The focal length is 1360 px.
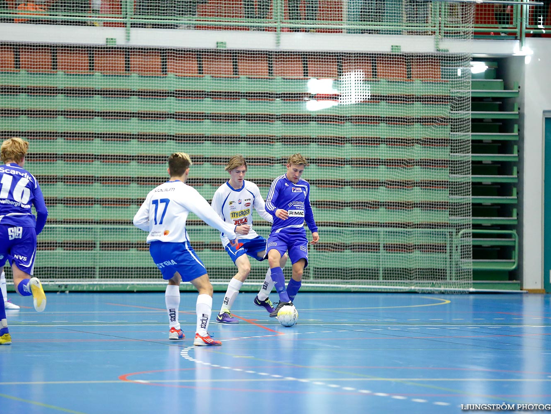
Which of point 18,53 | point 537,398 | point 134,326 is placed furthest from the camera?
point 18,53

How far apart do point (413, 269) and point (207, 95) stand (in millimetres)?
6000

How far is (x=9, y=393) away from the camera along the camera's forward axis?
8.13 m

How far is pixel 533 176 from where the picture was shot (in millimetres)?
30569

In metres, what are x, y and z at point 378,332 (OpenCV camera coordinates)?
(1.14, 1.39, 15.17)

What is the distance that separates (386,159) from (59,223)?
749cm

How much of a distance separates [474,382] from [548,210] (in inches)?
885

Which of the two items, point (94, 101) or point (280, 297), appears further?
point (94, 101)

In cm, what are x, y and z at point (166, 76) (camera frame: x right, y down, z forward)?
(-242, -290, 3028)

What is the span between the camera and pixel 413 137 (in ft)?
101

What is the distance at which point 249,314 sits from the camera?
19.3 meters

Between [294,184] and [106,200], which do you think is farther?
[106,200]

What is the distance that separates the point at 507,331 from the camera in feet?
51.0

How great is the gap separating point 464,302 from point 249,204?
869 centimetres

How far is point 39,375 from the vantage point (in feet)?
30.7

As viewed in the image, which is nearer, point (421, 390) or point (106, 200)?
point (421, 390)

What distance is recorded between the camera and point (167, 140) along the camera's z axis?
3009 cm

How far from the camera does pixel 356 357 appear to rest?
448 inches

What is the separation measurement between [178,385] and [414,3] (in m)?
23.9

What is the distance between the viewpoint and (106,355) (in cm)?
1137

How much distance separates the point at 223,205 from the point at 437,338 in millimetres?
3948

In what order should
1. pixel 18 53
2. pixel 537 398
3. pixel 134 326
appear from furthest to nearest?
pixel 18 53
pixel 134 326
pixel 537 398

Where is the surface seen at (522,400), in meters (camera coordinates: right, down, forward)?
(1.41, 1.11, 7.81)
